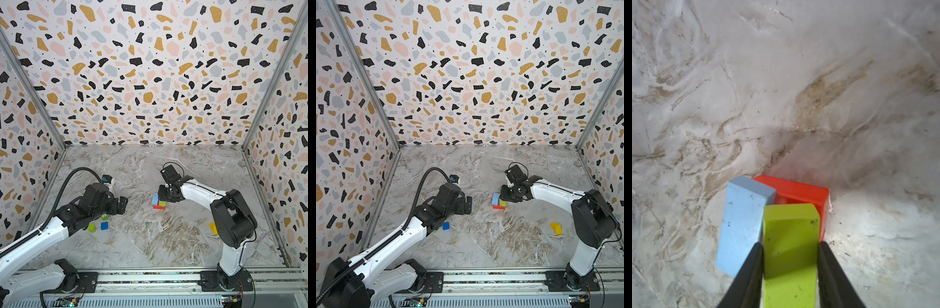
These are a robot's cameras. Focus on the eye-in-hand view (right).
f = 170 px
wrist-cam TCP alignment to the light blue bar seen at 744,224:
Left 3 cm, then up 0 cm.
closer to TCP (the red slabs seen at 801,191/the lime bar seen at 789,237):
The lime bar.
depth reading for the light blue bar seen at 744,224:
11 cm.
